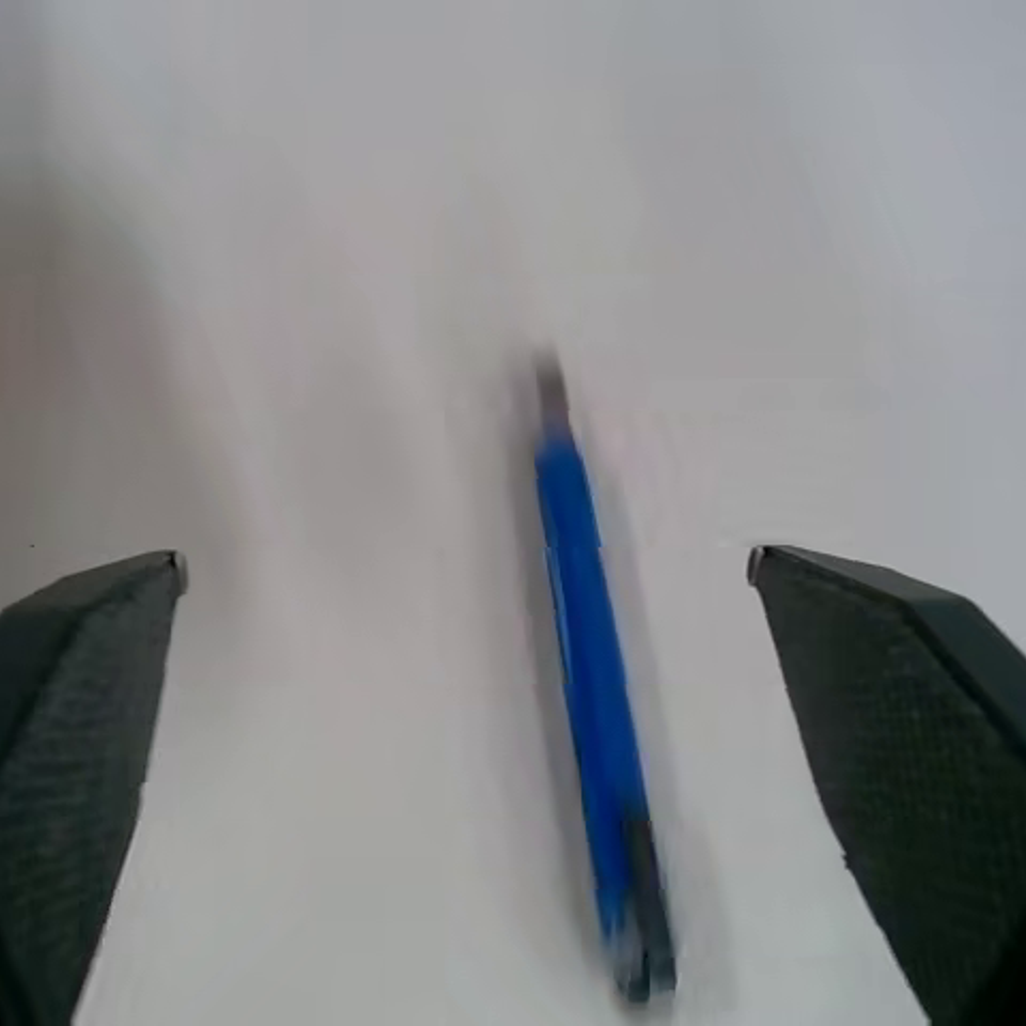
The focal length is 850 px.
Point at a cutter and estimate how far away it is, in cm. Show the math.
Position in the image: (595, 693)
Edge pixels: (563, 687), (624, 677)
Size in the image = √((624 - 563)² + (687 - 677)²) = 62 px
True size ≈ 1.3 cm
Distance = focal length × true size / size in the image = 850 × 1.3 / 62 = 17.8 cm
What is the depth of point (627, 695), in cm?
17.5
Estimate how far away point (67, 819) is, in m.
0.068
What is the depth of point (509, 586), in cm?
20.0
